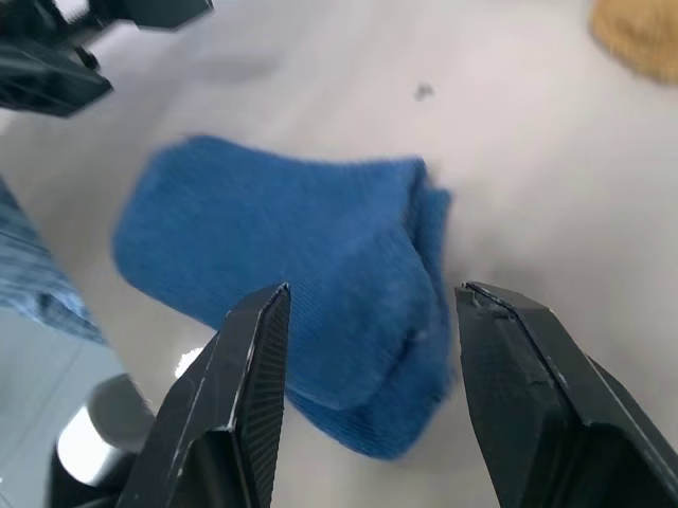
**Tell me how much more distant point (292, 126) is than point (409, 410). Answer in a sentence.**
Point (292, 126) sits deeper in the scene than point (409, 410), by 99 millimetres.

**Please tell me the depth of point (557, 273) as seen from the camera. Answer in a sentence.**
The camera is separated from point (557, 273) by 131 millimetres.

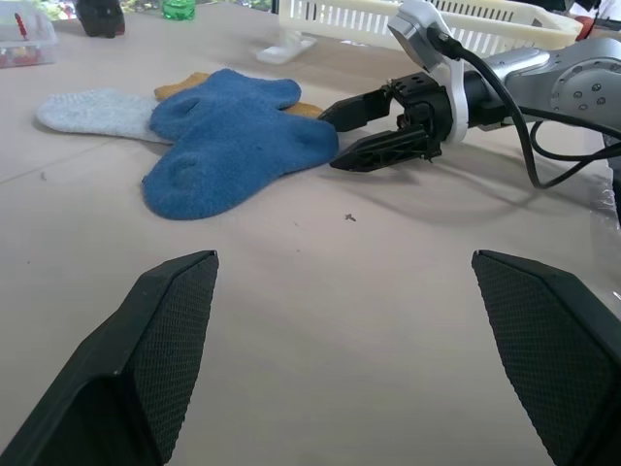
**Please tell me the depth of point (499, 145) as seen from the camera. Answer in a sentence.**
The camera is separated from point (499, 145) by 376 millimetres.

